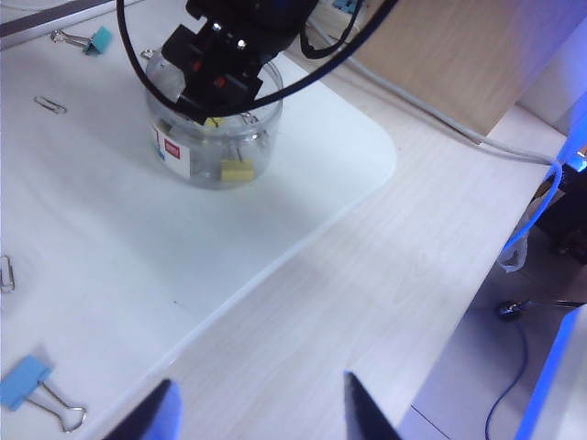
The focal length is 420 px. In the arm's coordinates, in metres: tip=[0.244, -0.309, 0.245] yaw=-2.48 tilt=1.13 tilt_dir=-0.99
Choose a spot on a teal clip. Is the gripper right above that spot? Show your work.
Teal clip: pixel (92, 39)
Where the gripper would land: below the picture
Error right in the picture: about -0.158 m
Error up in the picture: about 0.318 m
Picture right, in the arm's axes = (cos(yaw), sin(yaw)) = (cos(-2.48), sin(-2.48)) = (-0.789, -0.614)
Picture up, in the arm's axes = (-sin(yaw), cos(yaw)) = (0.614, -0.789)
Move = error right * picture right + error up * picture up = -0.158 * (-0.789, -0.614) + 0.318 * (0.614, -0.789) = (0.320, -0.154) m
Goal = tip + move = (0.244, -0.309) + (0.320, -0.154) = (0.564, -0.463) m
Distance to move = sqrt(0.320^2 + (-0.154)^2) = 0.355 m
Lined up (within 0.02 m)? 0.355 >= 0.02, so no
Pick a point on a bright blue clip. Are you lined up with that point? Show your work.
Bright blue clip: pixel (27, 385)
Where the gripper would land: below the picture
Error right in the picture: about -0.113 m
Error up in the picture: about 0.032 m
Picture right, in the arm's axes = (cos(yaw), sin(yaw)) = (cos(-2.48), sin(-2.48)) = (-0.789, -0.614)
Picture up, in the arm's axes = (-sin(yaw), cos(yaw)) = (0.614, -0.789)
Move = error right * picture right + error up * picture up = -0.113 * (-0.789, -0.614) + 0.032 * (0.614, -0.789) = (0.109, 0.044) m
Goal = tip + move = (0.244, -0.309) + (0.109, 0.044) = (0.353, -0.265) m
Distance to move = sqrt(0.109^2 + 0.044^2) = 0.118 m
Lined up (within 0.02 m)? 0.118 >= 0.02, so no
